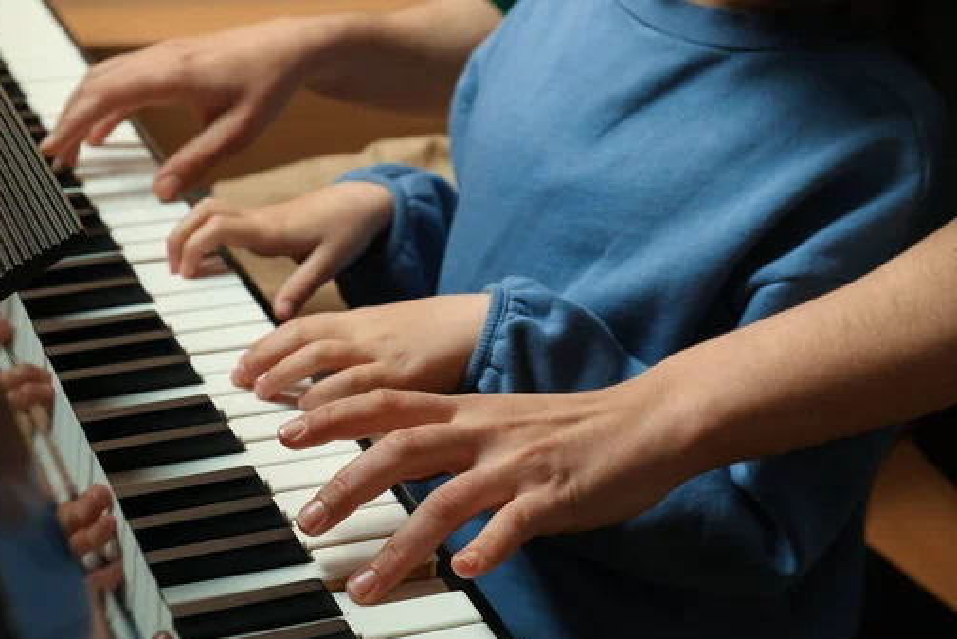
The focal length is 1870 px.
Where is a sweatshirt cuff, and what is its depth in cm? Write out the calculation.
Location: (487, 338)
Endpoints: (470, 391), (501, 283)
Apparent size = sqrt((501 - 470)^2 + (391 - 283)^2) = 112 px
Physical size ≈ 6.3 cm
Depth = focal length * physical size / apparent size = 1870 * 6.3 / 112 = 105.2 cm
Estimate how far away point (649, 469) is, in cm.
95.7
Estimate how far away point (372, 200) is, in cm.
125.7
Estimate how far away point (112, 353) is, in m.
1.057
